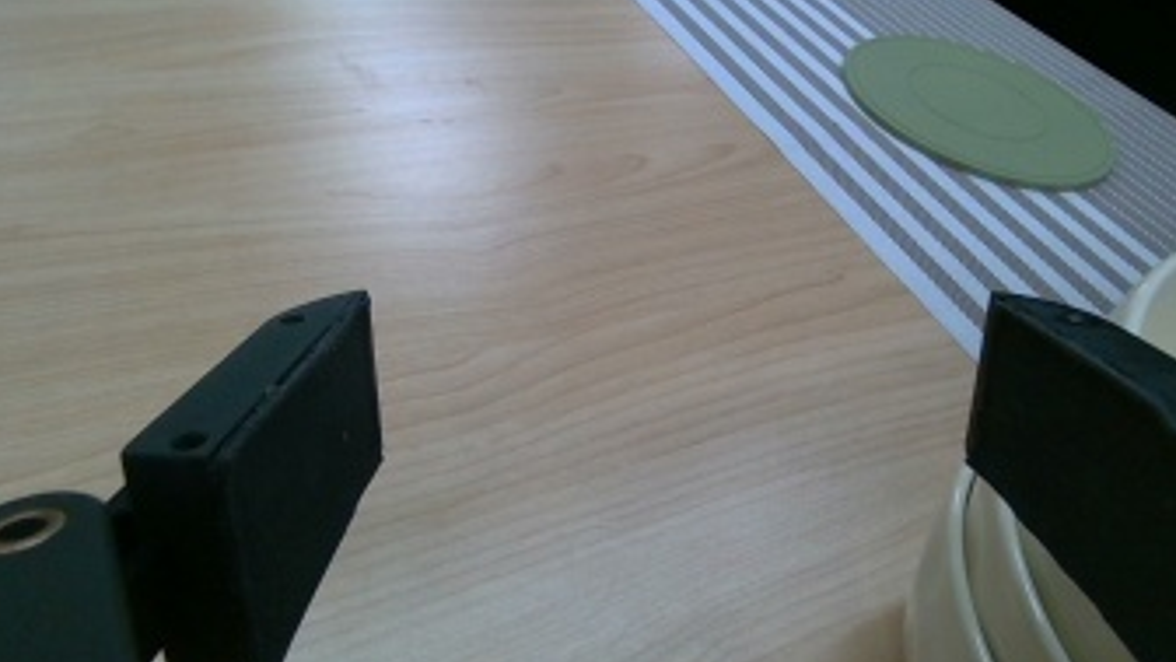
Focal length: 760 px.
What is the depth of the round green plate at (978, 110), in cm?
42.4
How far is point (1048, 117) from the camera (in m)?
0.450
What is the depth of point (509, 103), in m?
0.371
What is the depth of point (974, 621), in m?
0.147
